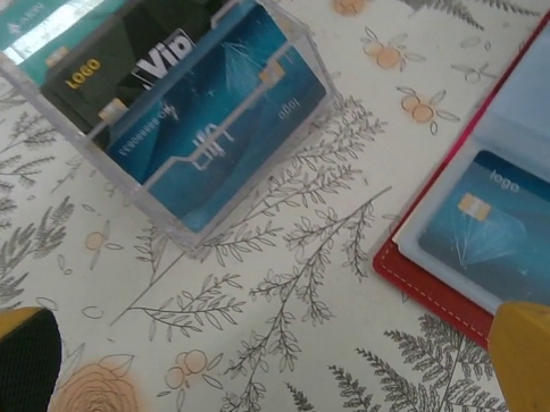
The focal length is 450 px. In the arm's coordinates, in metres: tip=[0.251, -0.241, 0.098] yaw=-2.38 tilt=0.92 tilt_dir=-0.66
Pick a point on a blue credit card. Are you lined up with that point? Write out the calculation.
Blue credit card: pixel (524, 240)
Spot straight below the gripper: (319, 354)
Gap right in the image ≈ 0.083 m
Gap up in the image ≈ 0.039 m
Image right, in the arm's axes = (cos(yaw), sin(yaw)) = (cos(-2.38), sin(-2.38)) = (-0.724, -0.690)
Image up, in the arm's axes = (-sin(yaw), cos(yaw)) = (0.690, -0.724)
Move = gap right × image right + gap up × image up = 0.083 × (-0.724, -0.690) + 0.039 × (0.690, -0.724) = (-0.033, -0.086) m
Goal = tip + move = (0.251, -0.241) + (-0.033, -0.086) = (0.218, -0.327) m
Length of the move = √((-0.033)² + (-0.086)²) = 0.092 m
Lined up (within 0.02 m)? 0.092 ≥ 0.02, so no
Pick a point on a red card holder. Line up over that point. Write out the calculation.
Red card holder: pixel (431, 292)
Spot straight below the gripper: (319, 354)
Gap right in the image ≈ 0.045 m
Gap up in the image ≈ 0.021 m
Image right, in the arm's axes = (cos(yaw), sin(yaw)) = (cos(-2.38), sin(-2.38)) = (-0.724, -0.690)
Image up, in the arm's axes = (-sin(yaw), cos(yaw)) = (0.690, -0.724)
Move = gap right × image right + gap up × image up = 0.045 × (-0.724, -0.690) + 0.021 × (0.690, -0.724) = (-0.018, -0.046) m
Goal = tip + move = (0.251, -0.241) + (-0.018, -0.046) = (0.233, -0.287) m
Length of the move = √((-0.018)² + (-0.046)²) = 0.049 m
Already lined up (within 0.02 m)? 0.049 ≥ 0.02, so no
